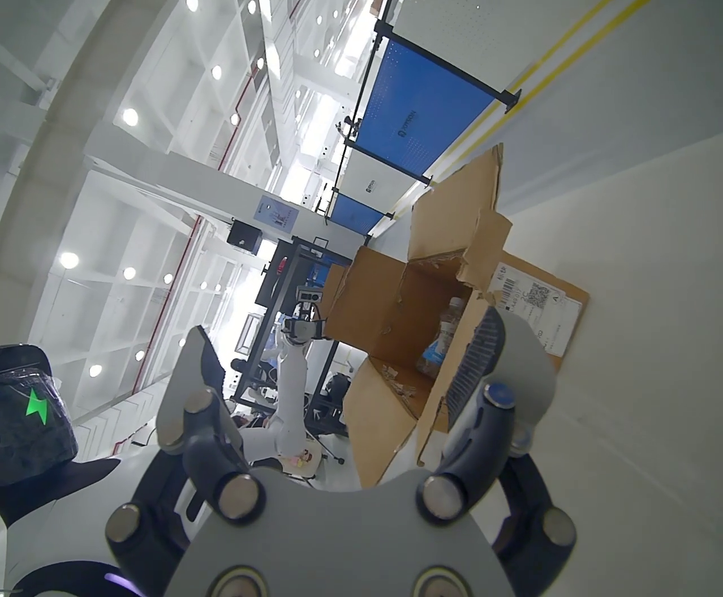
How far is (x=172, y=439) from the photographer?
6.8cm

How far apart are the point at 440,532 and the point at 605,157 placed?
1.504m

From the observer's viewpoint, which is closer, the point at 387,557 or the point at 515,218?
the point at 387,557

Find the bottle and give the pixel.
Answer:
(443, 336)

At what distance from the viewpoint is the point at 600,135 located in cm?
109.9

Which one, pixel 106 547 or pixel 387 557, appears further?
pixel 106 547

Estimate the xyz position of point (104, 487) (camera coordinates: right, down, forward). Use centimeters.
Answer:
(-37.7, 28.0, 35.6)

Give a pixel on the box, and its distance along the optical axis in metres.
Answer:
(395, 317), 0.631 metres

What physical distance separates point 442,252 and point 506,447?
1.298ft

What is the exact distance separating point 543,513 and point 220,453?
3.07 inches

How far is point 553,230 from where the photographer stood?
0.454 metres

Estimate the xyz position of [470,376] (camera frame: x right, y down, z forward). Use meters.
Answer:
(0.033, 0.025, 0.085)

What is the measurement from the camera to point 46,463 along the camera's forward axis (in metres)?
0.343

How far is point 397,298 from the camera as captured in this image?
62.8 centimetres

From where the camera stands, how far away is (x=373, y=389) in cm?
49.2

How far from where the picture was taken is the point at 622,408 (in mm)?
274

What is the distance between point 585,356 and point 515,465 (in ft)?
1.148

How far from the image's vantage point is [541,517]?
61 mm

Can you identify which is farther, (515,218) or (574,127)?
(574,127)
